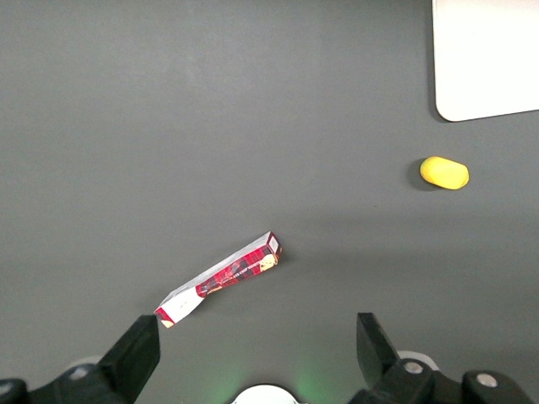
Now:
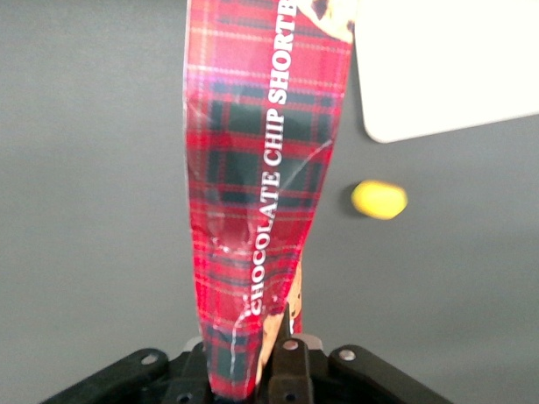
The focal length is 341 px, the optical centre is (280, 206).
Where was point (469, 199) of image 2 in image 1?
[526, 183]
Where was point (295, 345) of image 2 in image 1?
on the gripper
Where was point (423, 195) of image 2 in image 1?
[482, 175]
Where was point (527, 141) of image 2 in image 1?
out of view
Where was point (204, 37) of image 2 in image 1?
moved
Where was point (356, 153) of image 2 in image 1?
[424, 131]
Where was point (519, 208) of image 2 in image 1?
out of view
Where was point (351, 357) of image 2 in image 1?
on the gripper
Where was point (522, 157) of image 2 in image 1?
out of view
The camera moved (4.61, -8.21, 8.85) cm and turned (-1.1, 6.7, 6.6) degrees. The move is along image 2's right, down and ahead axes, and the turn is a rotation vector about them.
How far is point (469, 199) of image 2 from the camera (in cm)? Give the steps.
Same point in image 1: (526, 183)
Lens distortion: small
With the camera's turn undone = (526, 183) rotated by (1.1, -6.7, -6.6) degrees = (466, 154)
Disparity in y = 154 − 199 = -45 px
Pixels from centre = 154 − 206 = -52 px
Depth = (focal length × move down − pixels from centre × move ahead) ÷ disparity = (341 × (-8.21) − (-52) × 8.85) ÷ (-45) = (-2799.61 − (-460.2)) ÷ (-45) = -2339.41 ÷ (-45) = 52.0 cm
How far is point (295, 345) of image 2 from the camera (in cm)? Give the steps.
Same point in image 1: it moves with the camera, so can't triangulate
Estimated depth ≈ 11.6 cm
